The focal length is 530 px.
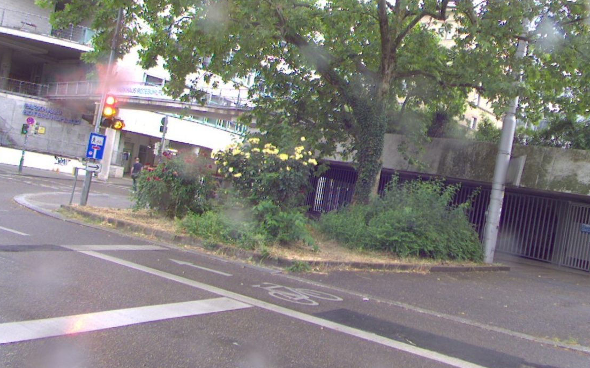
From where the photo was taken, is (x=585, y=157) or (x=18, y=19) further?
(x=18, y=19)

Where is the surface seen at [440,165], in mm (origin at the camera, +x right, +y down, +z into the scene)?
(6047, -761, 21286)

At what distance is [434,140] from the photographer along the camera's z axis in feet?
71.6

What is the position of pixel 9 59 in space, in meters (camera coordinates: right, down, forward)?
(-21.96, -9.38, 44.82)

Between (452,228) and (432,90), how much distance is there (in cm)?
703

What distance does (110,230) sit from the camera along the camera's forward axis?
12.3 meters

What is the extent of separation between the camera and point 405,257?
12.3 m

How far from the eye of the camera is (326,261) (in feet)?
33.0

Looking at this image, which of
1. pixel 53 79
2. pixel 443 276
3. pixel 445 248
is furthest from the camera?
pixel 53 79

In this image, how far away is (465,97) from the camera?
63.9 ft

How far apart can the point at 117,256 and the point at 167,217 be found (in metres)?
5.12

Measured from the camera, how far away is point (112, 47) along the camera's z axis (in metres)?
16.4

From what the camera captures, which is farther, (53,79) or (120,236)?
(53,79)

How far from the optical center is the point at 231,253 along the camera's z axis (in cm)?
1052

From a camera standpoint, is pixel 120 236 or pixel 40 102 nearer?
pixel 120 236

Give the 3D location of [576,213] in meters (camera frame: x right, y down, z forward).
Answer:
(10.58, 1.07, 18.71)

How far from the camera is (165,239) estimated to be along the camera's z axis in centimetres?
1178

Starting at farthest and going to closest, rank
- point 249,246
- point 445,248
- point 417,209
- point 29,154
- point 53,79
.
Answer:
point 53,79, point 29,154, point 417,209, point 445,248, point 249,246

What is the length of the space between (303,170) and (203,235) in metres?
2.41

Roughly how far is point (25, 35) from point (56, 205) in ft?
89.3

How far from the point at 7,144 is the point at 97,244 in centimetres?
3344

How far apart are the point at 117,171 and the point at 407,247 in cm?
3299

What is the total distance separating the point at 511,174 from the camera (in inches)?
563
